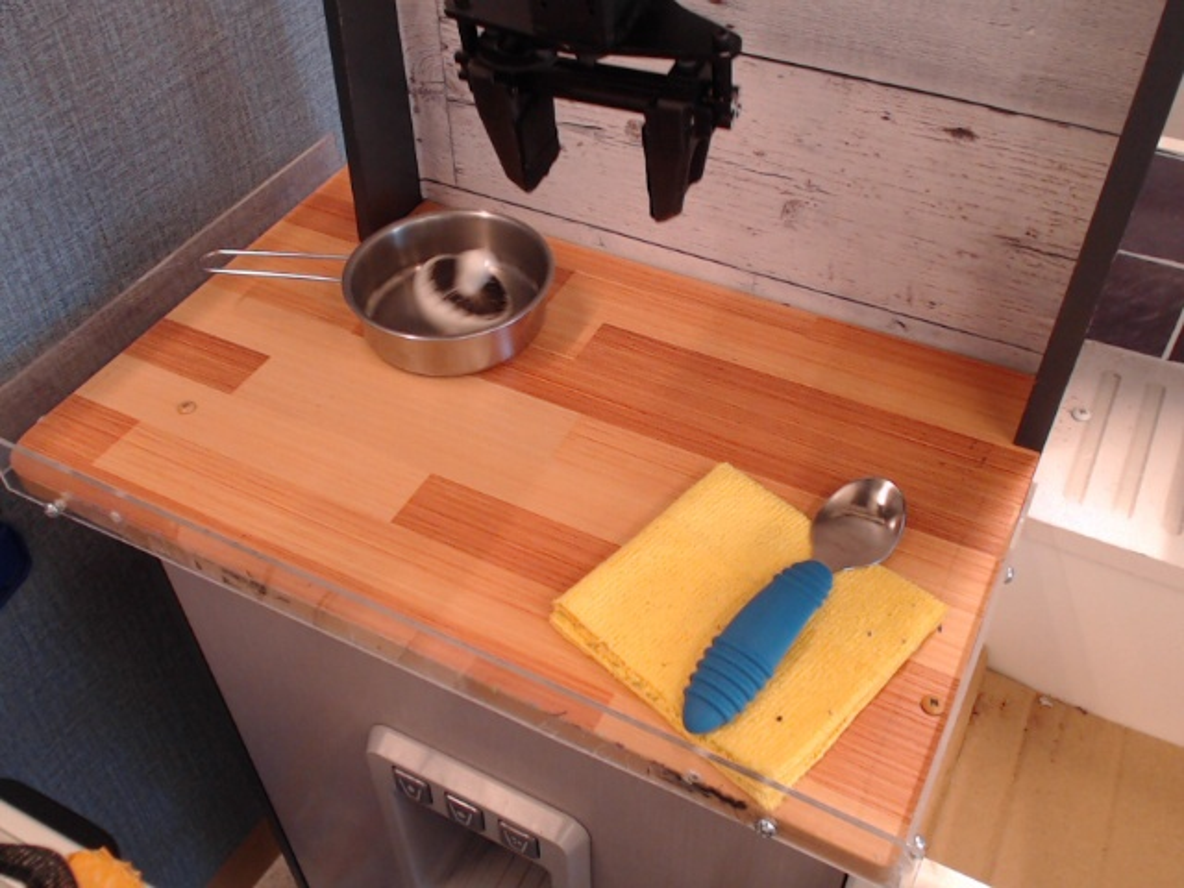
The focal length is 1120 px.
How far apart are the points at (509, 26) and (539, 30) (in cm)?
1.3
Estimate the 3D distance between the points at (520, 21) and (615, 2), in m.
0.037
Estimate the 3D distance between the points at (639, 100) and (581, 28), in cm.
3.2
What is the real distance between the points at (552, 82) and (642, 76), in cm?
3.2
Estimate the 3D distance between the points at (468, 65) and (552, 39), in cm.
4.4
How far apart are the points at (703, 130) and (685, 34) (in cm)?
4.2
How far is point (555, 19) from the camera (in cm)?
35.3
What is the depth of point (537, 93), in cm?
38.8
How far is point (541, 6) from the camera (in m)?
0.351
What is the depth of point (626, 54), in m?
0.353
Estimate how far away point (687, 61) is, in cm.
34.9
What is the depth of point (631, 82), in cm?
37.1
